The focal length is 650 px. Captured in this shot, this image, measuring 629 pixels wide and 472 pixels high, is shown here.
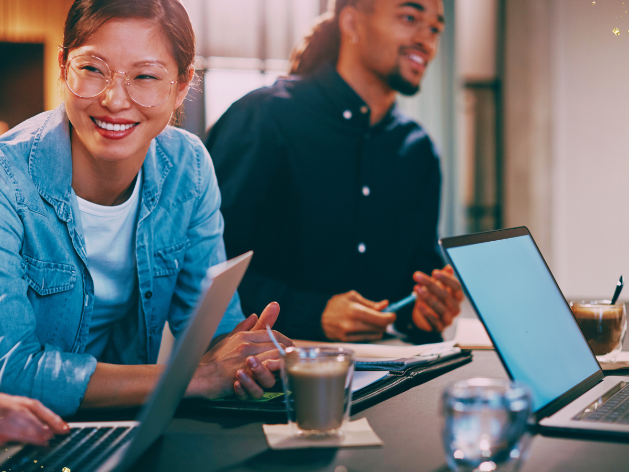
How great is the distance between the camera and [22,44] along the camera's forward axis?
372cm

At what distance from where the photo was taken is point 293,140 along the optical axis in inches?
77.0

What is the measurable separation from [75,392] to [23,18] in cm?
349

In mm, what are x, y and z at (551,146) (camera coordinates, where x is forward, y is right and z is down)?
(4687, 1697, -639)

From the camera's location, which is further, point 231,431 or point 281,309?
point 281,309

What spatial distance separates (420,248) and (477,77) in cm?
330

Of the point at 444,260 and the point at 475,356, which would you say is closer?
the point at 475,356

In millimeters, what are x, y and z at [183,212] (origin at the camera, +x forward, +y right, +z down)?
(1255, -254, -45)

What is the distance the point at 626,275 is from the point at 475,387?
4.03 meters

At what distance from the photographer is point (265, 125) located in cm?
188

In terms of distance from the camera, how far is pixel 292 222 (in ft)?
6.38

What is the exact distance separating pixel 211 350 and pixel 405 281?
119 centimetres

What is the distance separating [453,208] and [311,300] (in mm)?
3157

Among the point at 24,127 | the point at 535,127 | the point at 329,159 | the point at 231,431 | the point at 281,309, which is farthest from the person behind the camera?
the point at 535,127

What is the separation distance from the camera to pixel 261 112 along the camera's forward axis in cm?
188

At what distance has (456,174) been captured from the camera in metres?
4.63

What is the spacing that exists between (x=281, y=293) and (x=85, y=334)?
60 centimetres

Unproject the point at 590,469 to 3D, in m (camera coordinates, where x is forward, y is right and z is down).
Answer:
(0.62, 0.26, 0.22)

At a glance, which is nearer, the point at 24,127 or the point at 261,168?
the point at 24,127

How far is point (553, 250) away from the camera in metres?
4.65

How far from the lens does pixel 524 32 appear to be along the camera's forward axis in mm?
4751

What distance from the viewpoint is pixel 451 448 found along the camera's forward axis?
1.87 feet

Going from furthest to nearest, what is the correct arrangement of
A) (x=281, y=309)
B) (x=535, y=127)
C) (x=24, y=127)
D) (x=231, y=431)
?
(x=535, y=127) → (x=281, y=309) → (x=24, y=127) → (x=231, y=431)
